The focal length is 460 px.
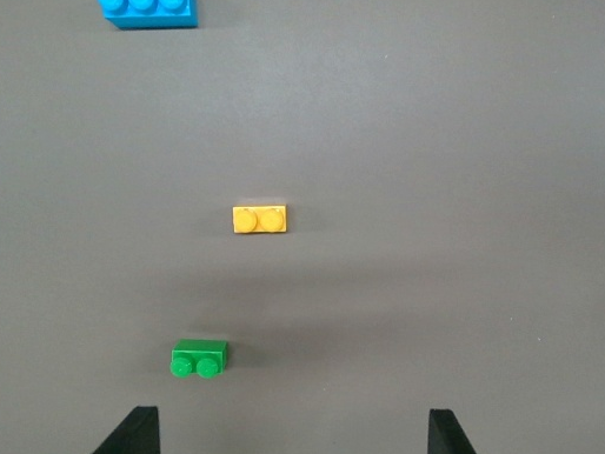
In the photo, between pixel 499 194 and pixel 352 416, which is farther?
pixel 352 416

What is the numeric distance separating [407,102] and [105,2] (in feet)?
1.18

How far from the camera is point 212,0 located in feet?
1.81

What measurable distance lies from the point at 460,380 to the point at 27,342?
58.9 cm

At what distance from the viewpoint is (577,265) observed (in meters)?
0.60

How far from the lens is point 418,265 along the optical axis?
23.56 inches

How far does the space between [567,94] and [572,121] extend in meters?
0.04

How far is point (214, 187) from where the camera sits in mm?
584

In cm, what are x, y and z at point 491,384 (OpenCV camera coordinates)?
(26.8, 22.3, 62.3)

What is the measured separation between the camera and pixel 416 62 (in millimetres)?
562

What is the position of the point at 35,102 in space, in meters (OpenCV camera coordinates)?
(-0.320, -0.149, 0.568)

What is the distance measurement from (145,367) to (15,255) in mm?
217

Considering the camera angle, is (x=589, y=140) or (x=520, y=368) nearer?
(x=589, y=140)

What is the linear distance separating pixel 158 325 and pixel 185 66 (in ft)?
1.08

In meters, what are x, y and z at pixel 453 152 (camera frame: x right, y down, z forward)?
(0.194, -0.095, 0.578)

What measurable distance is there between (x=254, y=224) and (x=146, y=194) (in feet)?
0.49

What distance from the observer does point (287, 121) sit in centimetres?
57.2

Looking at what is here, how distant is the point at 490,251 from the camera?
596 mm

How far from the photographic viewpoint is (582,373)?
62.2 cm

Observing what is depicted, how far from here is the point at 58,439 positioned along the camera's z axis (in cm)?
63.0

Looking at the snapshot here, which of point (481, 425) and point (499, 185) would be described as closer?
point (499, 185)
